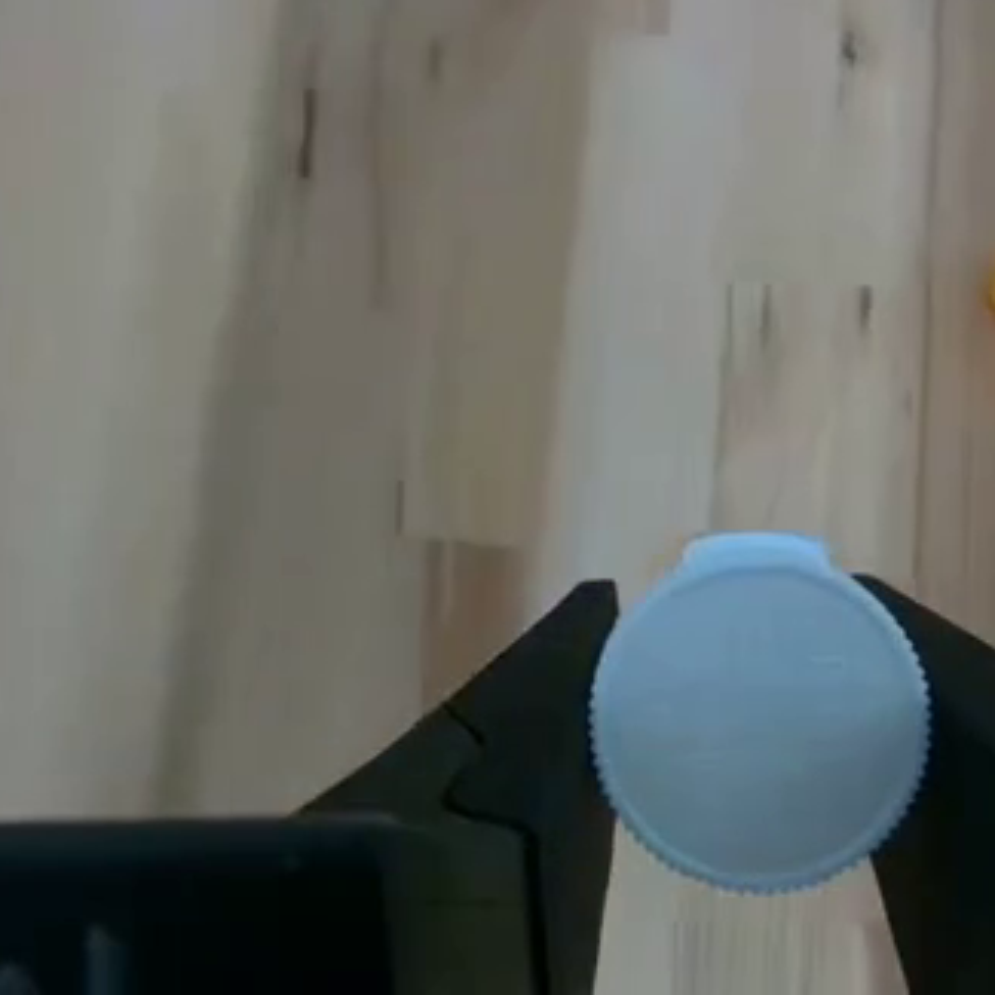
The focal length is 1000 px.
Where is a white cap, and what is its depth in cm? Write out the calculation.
Pixel: (760, 687)
Edges: (641, 603), (880, 841)
Span in pixels = sqrt((880 - 641)^2 + (841 - 603)^2) = 337 px
Real span: about 2.6 cm
Distance from the camera = focal length * real span / span in pixels = 1000 * 2.6 / 337 = 7.7 cm
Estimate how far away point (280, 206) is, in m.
0.284
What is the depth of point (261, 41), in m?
0.292
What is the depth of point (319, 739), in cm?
26.0
